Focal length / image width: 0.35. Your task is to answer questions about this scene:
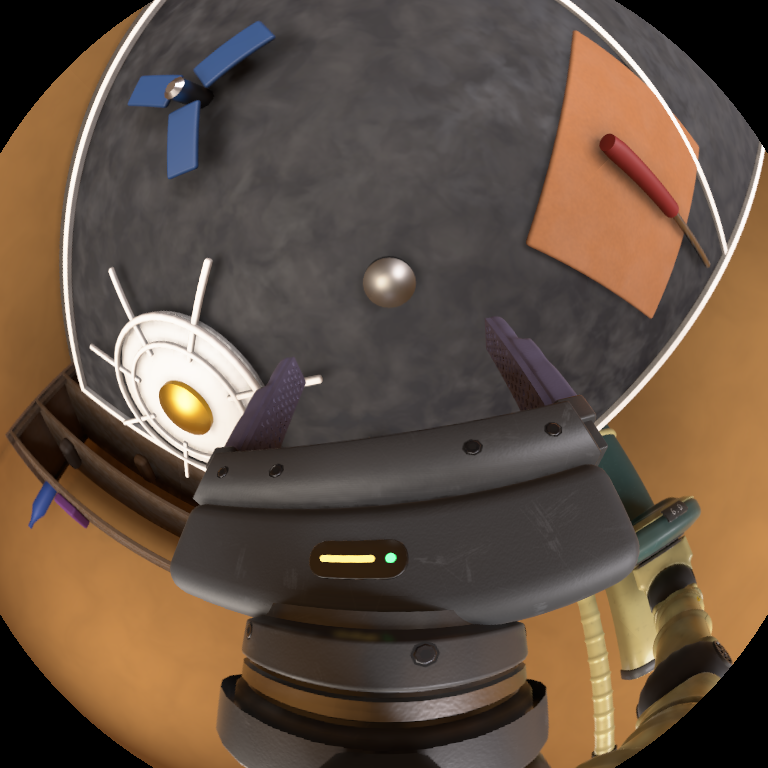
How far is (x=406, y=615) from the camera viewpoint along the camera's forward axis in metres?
0.030

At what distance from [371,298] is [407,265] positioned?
0.147 feet

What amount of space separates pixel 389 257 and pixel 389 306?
0.152 feet

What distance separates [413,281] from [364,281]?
0.144ft

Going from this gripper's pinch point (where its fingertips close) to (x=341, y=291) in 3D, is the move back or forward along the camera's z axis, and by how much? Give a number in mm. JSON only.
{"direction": "forward", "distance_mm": 98}

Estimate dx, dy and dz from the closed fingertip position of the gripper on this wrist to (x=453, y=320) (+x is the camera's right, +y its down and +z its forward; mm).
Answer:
(68, -46, 113)

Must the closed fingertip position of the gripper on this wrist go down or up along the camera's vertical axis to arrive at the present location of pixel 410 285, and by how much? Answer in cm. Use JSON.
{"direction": "up", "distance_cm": 6.9}

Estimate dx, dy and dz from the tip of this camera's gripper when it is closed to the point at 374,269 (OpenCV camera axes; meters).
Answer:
(-0.011, -0.081, 0.070)

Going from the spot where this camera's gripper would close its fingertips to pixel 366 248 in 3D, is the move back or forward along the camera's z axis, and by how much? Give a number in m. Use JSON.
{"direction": "forward", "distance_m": 0.072}

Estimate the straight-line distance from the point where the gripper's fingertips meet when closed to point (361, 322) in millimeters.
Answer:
128

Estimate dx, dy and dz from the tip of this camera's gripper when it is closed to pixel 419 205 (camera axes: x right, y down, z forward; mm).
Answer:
(28, -137, 47)

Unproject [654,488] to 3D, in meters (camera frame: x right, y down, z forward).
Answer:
(1.251, 0.483, 0.726)

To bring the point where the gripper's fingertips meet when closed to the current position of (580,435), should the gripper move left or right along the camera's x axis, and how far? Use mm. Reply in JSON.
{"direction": "right", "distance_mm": 43}

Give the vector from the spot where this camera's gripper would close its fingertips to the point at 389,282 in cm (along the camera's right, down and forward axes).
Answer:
(0.2, -6.9, 7.1)

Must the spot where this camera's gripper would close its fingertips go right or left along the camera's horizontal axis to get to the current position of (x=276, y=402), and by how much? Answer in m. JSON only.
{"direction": "left", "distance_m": 0.056}

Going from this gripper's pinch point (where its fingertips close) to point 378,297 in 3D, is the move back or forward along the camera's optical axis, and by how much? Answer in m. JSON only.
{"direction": "forward", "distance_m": 0.083}

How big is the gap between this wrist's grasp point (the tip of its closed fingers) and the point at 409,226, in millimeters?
136

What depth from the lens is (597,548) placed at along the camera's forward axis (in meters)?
0.030

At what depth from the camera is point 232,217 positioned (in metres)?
0.198

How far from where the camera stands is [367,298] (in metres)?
0.253
